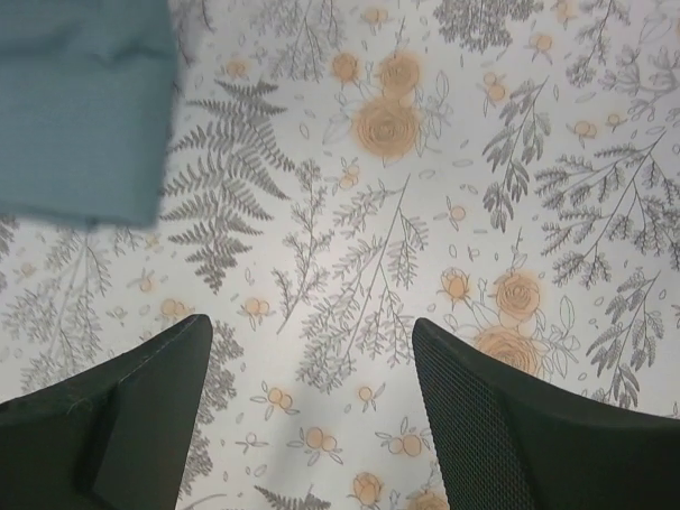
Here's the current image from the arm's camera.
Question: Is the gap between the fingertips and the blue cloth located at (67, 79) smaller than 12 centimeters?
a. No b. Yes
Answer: a

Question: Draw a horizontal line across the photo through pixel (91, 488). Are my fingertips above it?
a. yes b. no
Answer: a

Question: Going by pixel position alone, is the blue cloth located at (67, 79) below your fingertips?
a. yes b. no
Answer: b

